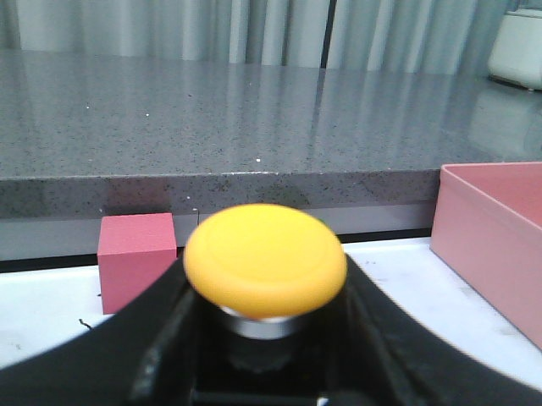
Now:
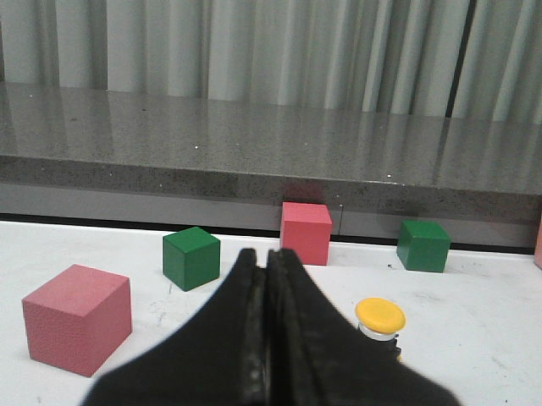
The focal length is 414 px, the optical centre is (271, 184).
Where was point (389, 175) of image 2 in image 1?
[258, 159]
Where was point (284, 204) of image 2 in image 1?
[105, 220]
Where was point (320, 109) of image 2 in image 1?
[176, 61]
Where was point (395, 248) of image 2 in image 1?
hidden
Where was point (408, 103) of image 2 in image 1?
[281, 52]
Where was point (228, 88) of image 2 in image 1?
[47, 34]
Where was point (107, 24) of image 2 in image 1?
out of view
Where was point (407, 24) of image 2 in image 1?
out of view
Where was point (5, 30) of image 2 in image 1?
out of view
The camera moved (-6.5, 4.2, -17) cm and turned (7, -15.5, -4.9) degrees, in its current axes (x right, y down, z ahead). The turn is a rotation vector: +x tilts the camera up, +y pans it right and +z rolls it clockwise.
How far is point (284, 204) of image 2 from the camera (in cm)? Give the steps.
Match in image 1: (105, 220)
Lens distortion: small
Corrected for the turn = (105, 220) rotated by (-7, 15.5, 4.9) degrees = (219, 259)
Shift in x = 219 − 284 = -65 px
Pixels from centre = 219 − 271 = -52 px
Depth = (focal length × move right − pixels from centre × move ahead) ÷ shift = (414 × (-6.5) − (-52) × (-17)) ÷ (-65) = (-2691 − 884) ÷ (-65) = -3575 ÷ (-65) = 55.0 cm
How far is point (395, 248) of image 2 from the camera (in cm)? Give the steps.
Match in image 1: hidden, so can't triangulate
Estimated depth ≈ 58.6 cm
